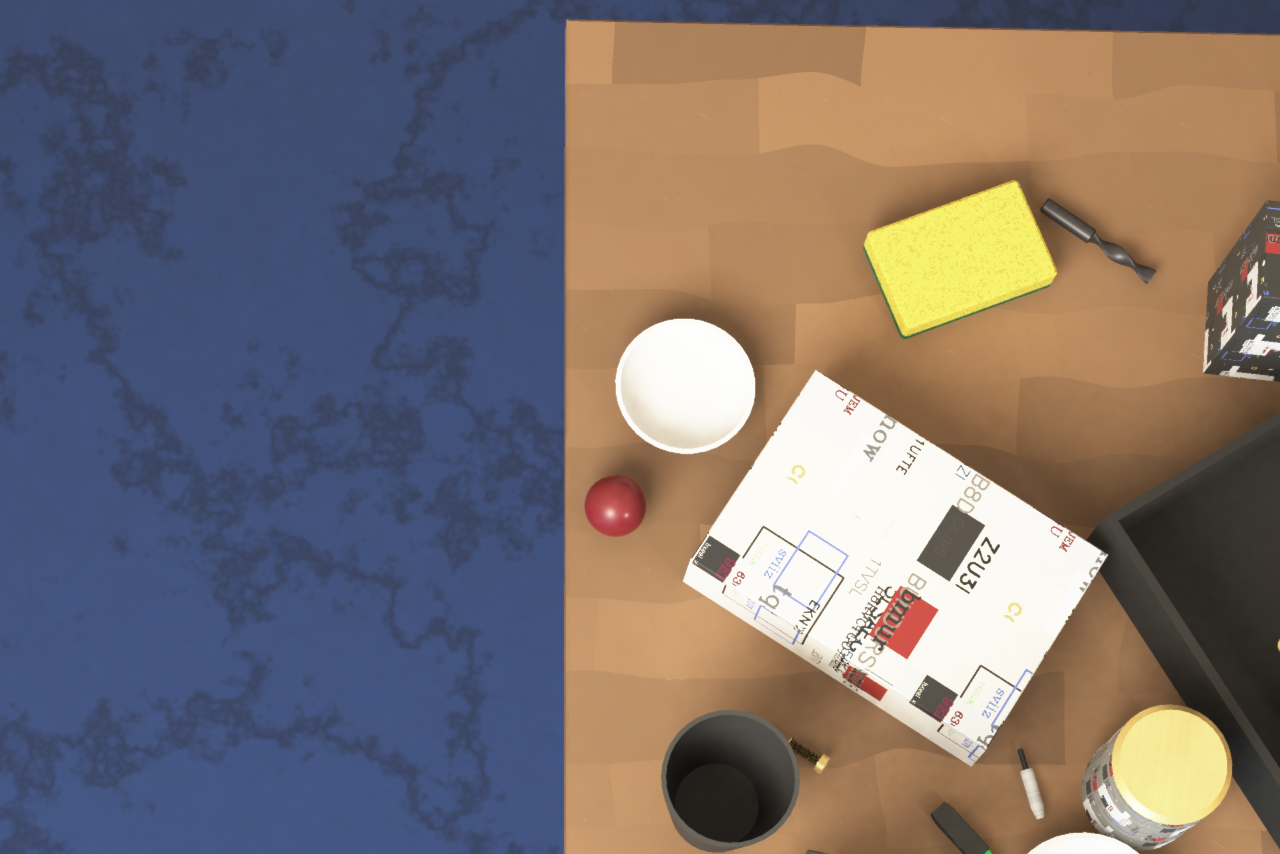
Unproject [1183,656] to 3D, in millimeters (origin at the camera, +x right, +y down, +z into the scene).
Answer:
(341, 144, 2274)

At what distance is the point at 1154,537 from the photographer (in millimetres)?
2347

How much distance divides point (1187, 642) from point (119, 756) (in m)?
1.185

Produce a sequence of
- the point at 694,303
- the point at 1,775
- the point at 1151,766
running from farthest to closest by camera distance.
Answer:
the point at 1,775 > the point at 694,303 > the point at 1151,766

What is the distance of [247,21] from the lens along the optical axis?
3.313 meters

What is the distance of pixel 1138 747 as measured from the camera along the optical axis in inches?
86.59

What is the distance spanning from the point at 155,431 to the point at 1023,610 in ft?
3.800

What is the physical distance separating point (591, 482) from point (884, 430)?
194 mm

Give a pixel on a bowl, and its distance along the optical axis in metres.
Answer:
(685, 386), 2.352 metres

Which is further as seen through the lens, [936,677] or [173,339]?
[173,339]

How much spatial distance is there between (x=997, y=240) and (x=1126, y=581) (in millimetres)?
242

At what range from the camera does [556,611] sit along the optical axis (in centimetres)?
318.5

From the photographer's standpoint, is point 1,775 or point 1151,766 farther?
point 1,775

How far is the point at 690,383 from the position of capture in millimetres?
2353

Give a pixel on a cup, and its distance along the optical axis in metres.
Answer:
(729,780), 2.285 metres

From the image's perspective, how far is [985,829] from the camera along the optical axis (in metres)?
2.291

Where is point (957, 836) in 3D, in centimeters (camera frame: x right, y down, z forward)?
(20.0, 25.8, 228.1)

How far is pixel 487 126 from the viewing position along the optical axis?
330.1cm

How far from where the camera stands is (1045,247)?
2.370 meters
